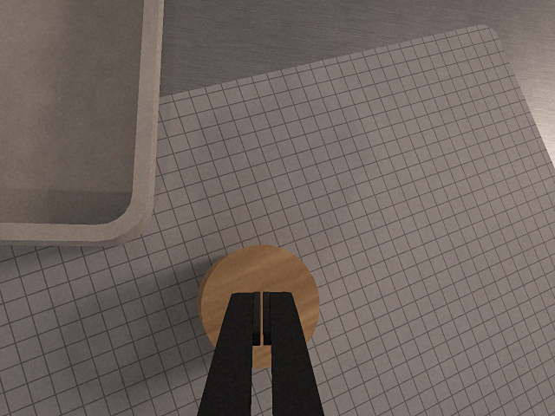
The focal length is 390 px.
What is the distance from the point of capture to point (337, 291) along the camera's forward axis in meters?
0.242

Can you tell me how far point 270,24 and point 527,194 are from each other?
22.3cm

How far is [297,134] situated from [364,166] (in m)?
0.050

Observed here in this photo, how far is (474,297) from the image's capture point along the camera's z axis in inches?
10.40

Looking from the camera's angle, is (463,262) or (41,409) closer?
(41,409)

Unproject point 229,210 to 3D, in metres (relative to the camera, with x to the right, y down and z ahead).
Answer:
(-0.029, 0.001, 0.235)

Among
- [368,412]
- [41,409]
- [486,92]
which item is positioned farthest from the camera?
[486,92]

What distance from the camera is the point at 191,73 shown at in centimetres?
24.5

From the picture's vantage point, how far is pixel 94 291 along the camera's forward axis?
211 millimetres

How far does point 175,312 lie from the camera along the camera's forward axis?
0.218 m

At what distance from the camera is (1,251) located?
0.203 metres

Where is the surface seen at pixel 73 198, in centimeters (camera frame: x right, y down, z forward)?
(-11.1, -0.5, 21.3)

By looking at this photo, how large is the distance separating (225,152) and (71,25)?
0.376 ft

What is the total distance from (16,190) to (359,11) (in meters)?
0.249

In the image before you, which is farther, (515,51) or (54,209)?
(515,51)

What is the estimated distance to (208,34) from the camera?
0.828 ft

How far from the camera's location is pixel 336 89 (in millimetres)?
266

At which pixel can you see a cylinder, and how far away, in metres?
(261, 277), 0.185 metres
